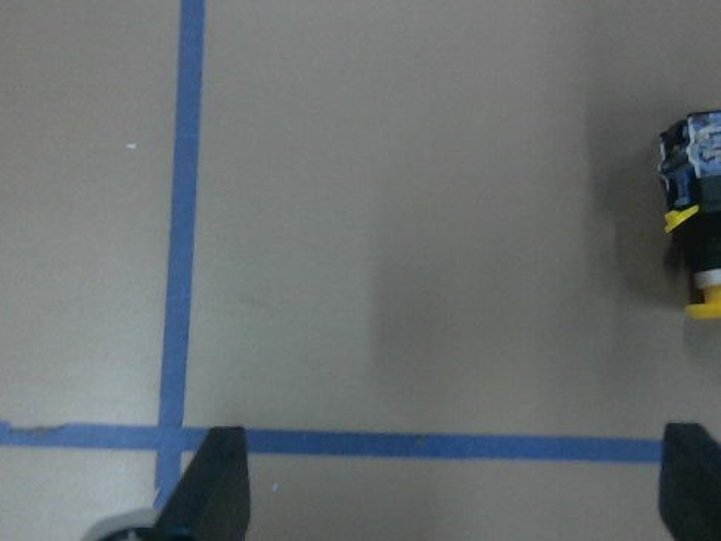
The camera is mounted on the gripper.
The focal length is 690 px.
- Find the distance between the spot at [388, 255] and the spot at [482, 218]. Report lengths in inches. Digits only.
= 1.6
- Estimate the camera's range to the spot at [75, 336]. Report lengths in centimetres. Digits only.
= 28.4
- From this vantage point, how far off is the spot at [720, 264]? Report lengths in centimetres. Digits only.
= 25.4
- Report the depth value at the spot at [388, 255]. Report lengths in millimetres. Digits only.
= 283
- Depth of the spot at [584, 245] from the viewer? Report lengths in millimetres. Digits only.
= 282
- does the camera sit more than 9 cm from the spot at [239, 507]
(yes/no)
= yes
